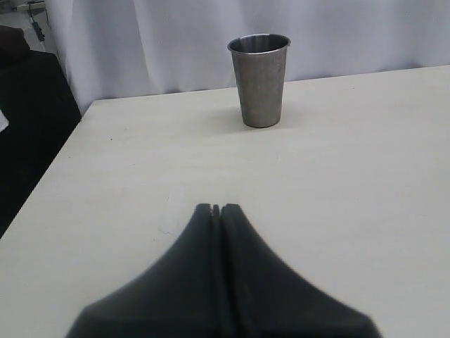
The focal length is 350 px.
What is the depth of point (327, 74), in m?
0.682
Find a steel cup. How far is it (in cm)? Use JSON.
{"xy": [259, 79], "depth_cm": 48.7}
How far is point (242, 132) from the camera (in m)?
0.533
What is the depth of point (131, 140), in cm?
54.9
